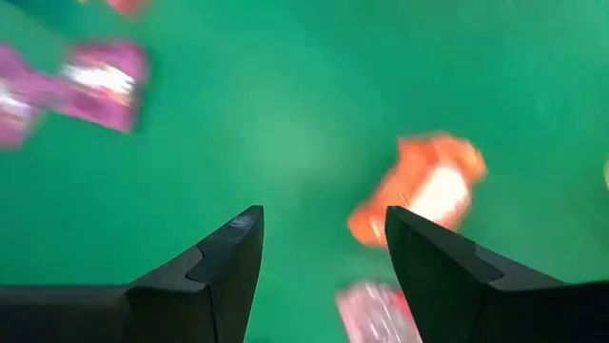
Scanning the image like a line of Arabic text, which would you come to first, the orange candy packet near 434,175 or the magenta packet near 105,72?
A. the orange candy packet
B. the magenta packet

A. the orange candy packet

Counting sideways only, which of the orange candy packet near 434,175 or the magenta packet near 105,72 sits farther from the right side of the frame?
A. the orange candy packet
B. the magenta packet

B. the magenta packet

